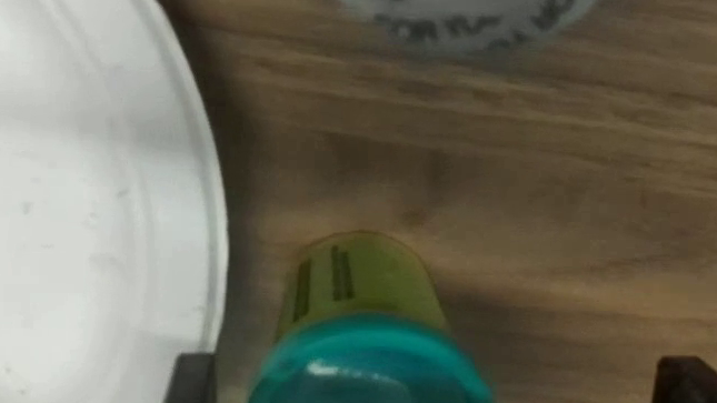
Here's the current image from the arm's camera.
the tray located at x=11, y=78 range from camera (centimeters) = 18.1
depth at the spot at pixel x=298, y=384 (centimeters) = 15.9
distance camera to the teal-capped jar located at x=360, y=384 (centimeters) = 16.0
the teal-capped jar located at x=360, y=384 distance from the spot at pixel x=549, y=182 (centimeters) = 7.3
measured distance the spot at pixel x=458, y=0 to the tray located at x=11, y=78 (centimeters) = 12.2
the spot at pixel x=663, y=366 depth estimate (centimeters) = 16.3
